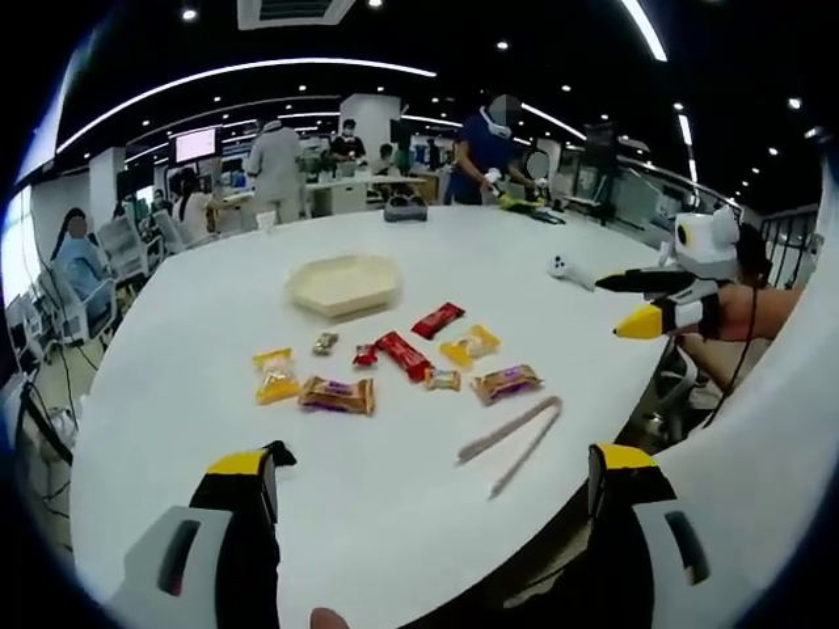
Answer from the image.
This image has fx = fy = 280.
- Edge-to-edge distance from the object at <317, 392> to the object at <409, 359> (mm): 45
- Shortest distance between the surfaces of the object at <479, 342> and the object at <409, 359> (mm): 31
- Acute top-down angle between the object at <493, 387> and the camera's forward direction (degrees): 67
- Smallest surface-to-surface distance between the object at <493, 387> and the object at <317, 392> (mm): 113
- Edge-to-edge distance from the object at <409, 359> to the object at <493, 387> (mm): 54
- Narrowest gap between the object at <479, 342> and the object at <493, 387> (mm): 31
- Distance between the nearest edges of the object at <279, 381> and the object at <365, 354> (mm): 72
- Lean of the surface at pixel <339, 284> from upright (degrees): 88
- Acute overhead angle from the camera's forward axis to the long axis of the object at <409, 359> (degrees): 43
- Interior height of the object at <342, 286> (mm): 26
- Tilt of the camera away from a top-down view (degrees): 58
